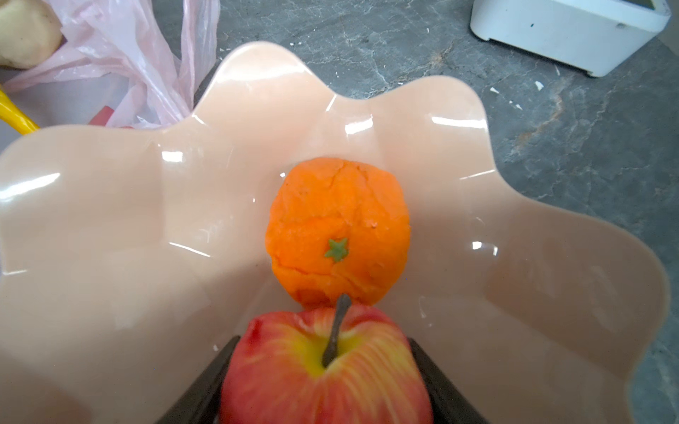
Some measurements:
1. I'd like to know how much farther the spot at (537, 119) is than the peach dish near (110, 220) from where the camera is. Tell me briefly.
Around 100 mm, I think.
2. I'm checking: the red apple near (323, 378) further than 47 mm from the camera?
yes
3. Which one is less deep in the scene, the spot at (555, 19) or the spot at (218, 211)? Tell me briefly.
Looks like the spot at (218, 211).
4. What's the straight distance from the red apple near (323, 378) over to the peach dish near (110, 220)? Tell me briefly.
109 mm or so.
